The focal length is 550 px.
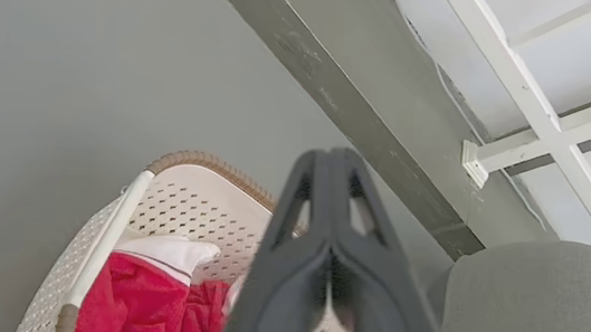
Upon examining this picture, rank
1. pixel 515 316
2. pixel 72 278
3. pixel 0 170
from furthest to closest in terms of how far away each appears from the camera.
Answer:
1. pixel 515 316
2. pixel 0 170
3. pixel 72 278

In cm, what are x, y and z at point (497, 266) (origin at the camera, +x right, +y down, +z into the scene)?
(27.1, 13.4, 72.9)

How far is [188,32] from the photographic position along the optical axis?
692 millimetres

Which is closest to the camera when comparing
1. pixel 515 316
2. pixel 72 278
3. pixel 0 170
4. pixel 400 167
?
pixel 72 278

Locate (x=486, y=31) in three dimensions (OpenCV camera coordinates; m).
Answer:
(0.295, -0.208, 0.823)

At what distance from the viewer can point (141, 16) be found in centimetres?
64.0

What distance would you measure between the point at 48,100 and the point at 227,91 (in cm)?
24.1

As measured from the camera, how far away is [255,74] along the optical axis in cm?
76.2

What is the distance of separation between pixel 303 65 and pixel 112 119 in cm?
33.0

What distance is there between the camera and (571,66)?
109.6cm

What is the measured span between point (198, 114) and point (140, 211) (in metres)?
0.18

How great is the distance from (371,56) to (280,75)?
171 mm

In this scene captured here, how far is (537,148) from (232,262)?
649 mm

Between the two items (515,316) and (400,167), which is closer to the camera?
(515,316)

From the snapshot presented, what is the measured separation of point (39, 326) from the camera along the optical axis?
1.204ft

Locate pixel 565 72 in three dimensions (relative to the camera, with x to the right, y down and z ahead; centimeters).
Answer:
(56.3, -19.6, 110.6)

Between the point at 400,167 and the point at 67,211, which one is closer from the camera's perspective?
the point at 67,211

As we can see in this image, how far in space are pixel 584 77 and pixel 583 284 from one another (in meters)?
0.62

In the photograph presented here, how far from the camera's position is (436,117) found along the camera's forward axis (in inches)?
39.48

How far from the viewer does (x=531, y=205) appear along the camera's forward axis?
1243 mm

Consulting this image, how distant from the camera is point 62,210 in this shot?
0.50 metres

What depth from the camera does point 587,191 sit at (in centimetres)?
98.7
